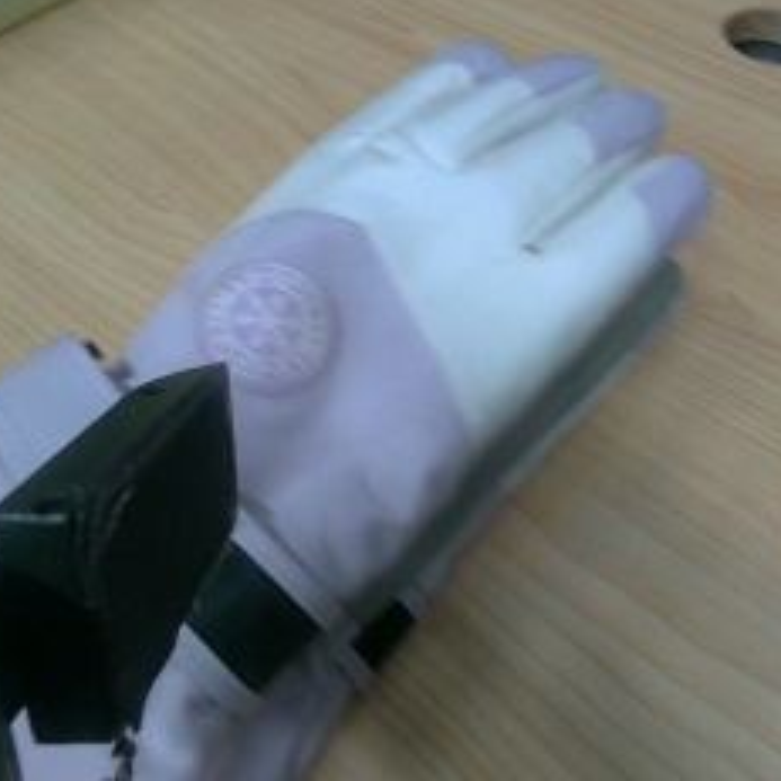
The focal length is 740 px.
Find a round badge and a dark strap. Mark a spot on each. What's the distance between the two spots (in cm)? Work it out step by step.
Round badge: at (265, 326), depth ~ 17.3 cm
Dark strap: at (248, 620), depth ~ 14.1 cm
Offset in the image plane ~ 5.9 cm
Depth offset = 17.3 - 14.1 = 3.2 cm
Total distance = sqrt(offset in the image plane**2 + depth offset**2) = sqrt(5.9**2 + 3.2**2) = 6.7 cm
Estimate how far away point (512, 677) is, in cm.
19.1
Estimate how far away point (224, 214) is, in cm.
28.7
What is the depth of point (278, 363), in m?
0.171
